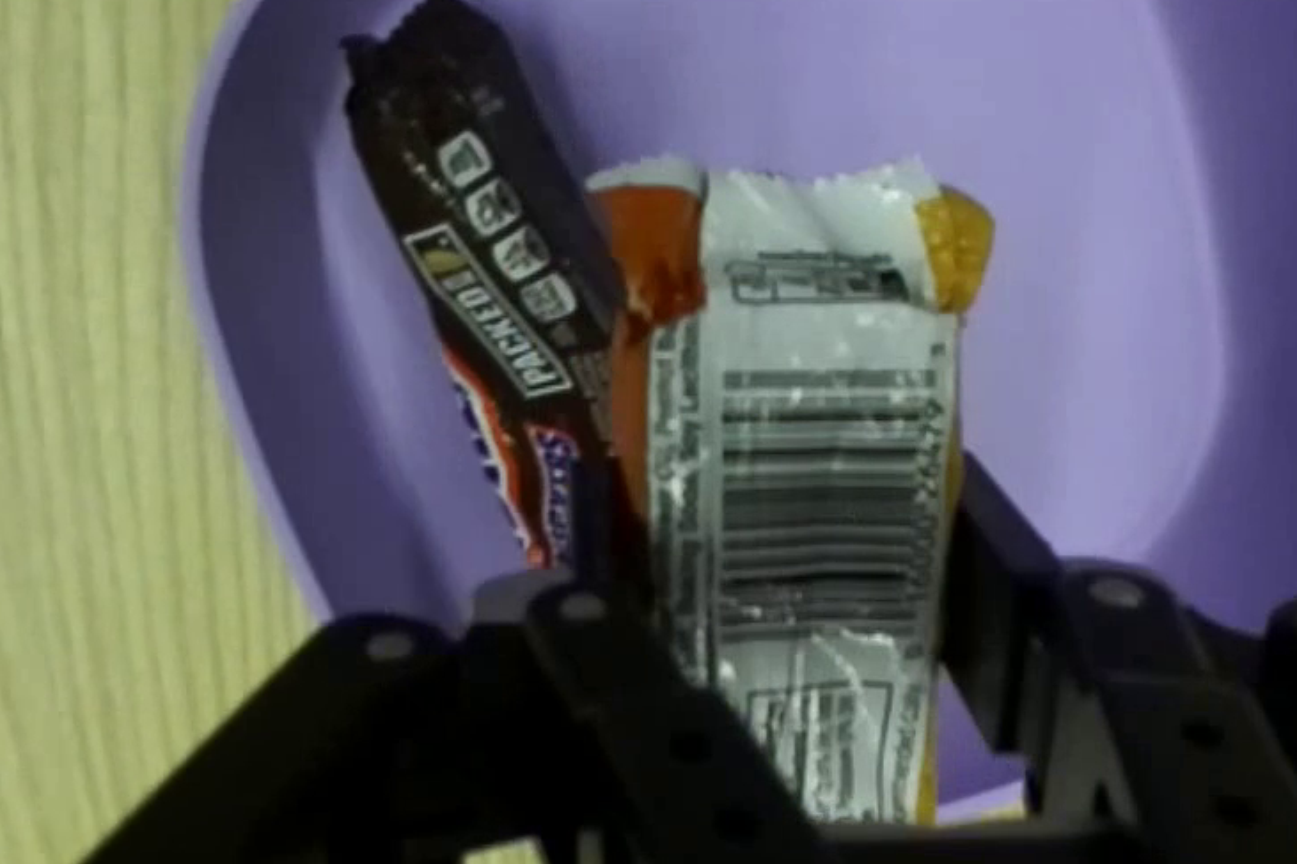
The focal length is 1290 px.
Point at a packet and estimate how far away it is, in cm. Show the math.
Pixel: (799, 282)
Edges: (624, 488), (956, 493)
Size in the image = sqrt((956 - 624)**2 + (493 - 488)**2) = 332 px
True size ~ 3.7 cm
Depth = focal length * true size / size in the image = 1290 * 3.7 / 332 = 14.4 cm
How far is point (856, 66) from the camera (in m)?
0.23
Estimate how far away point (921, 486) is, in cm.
14.5
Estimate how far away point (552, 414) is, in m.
0.21
